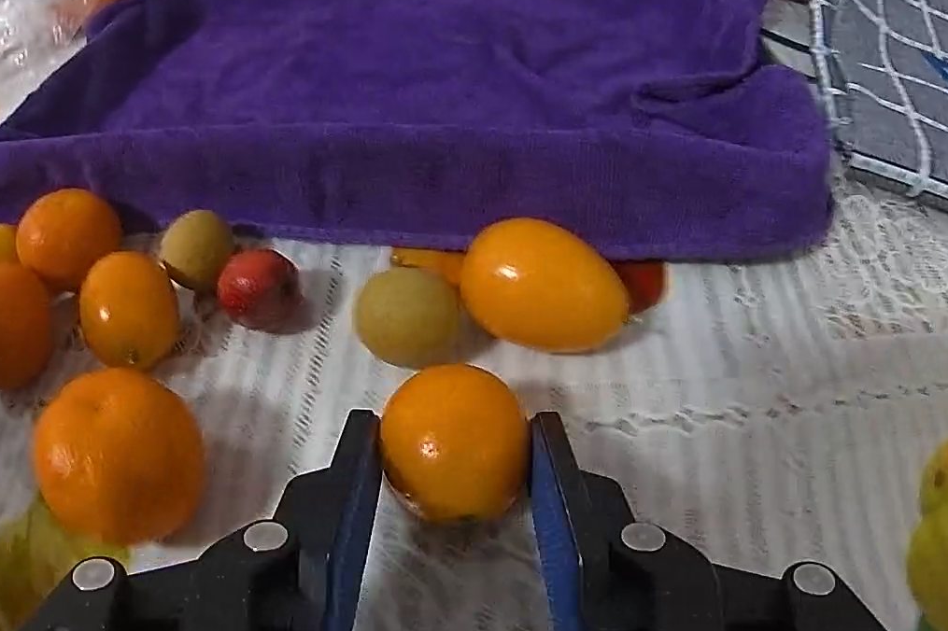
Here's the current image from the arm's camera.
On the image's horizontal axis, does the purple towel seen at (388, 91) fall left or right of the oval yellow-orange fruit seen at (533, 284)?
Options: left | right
left
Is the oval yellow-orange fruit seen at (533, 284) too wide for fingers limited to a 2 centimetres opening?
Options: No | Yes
Yes
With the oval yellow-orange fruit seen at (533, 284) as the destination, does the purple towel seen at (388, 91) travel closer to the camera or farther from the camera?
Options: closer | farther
closer
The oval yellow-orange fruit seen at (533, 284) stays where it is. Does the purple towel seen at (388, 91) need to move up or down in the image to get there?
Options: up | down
down
